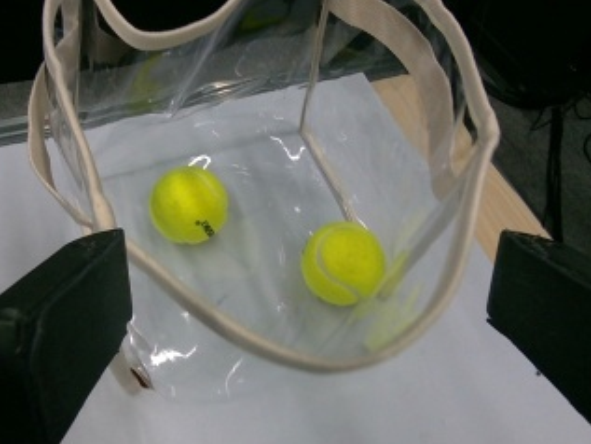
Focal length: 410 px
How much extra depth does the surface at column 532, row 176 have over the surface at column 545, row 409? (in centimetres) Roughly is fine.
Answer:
Roughly 100 cm
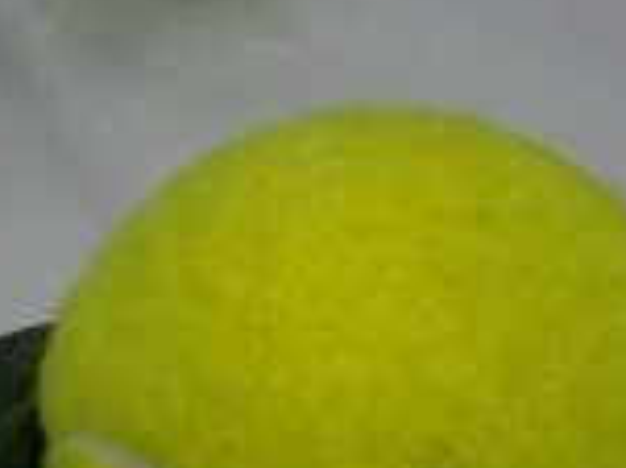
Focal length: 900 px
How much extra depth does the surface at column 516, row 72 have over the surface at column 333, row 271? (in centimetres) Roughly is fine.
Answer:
Roughly 24 cm
